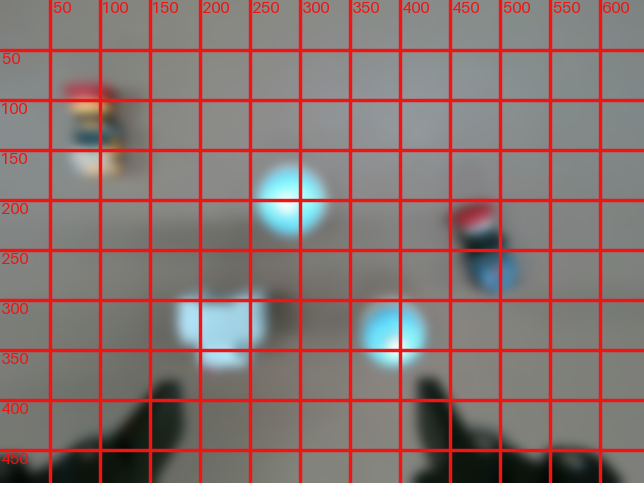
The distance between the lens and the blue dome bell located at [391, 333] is 36.1 centimetres.
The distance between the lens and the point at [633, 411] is 40.5 centimetres.
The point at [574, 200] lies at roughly 36.7 centimetres from the camera.
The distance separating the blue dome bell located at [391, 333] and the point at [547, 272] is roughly 16.6 centimetres.
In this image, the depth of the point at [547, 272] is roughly 38.1 centimetres.
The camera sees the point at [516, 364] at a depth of 40.1 centimetres.
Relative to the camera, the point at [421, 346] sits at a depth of 37.2 centimetres.
